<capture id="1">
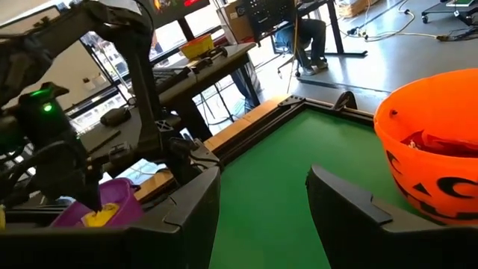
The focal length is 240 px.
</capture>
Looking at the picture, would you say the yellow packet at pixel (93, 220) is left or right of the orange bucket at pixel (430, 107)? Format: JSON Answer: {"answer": "left"}
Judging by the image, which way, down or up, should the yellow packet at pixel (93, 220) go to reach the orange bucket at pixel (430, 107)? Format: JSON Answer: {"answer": "up"}
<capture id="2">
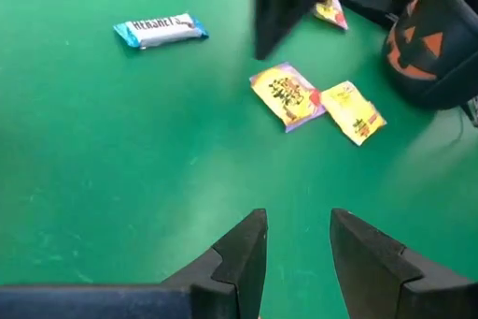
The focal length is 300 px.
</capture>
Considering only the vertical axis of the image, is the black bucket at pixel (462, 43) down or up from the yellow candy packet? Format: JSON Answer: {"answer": "up"}
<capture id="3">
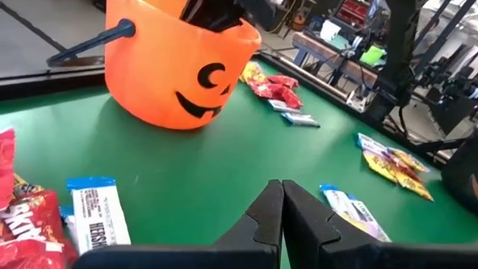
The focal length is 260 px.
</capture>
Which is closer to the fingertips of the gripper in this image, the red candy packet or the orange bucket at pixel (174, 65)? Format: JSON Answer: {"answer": "red candy packet"}
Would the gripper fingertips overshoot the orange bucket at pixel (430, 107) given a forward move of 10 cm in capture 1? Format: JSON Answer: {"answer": false}
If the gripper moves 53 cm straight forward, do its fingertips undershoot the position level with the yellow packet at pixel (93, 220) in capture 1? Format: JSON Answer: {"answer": false}
